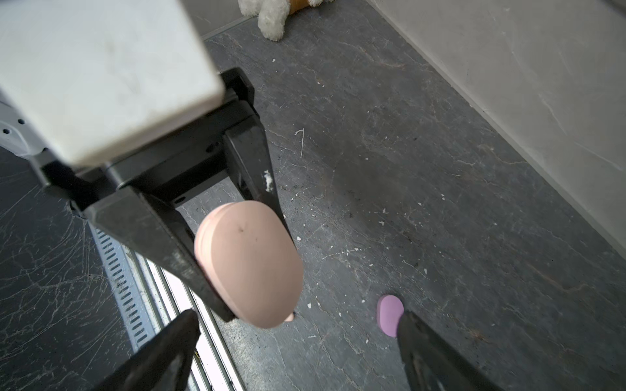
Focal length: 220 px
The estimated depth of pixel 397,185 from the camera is 461 mm.
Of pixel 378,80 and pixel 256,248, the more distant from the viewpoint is pixel 378,80.
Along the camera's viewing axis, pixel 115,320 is 377 mm out.
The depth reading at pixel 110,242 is 415 mm.
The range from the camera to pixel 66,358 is 357 mm.
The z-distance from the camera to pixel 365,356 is 371 mm.
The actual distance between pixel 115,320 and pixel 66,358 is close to 83 mm.
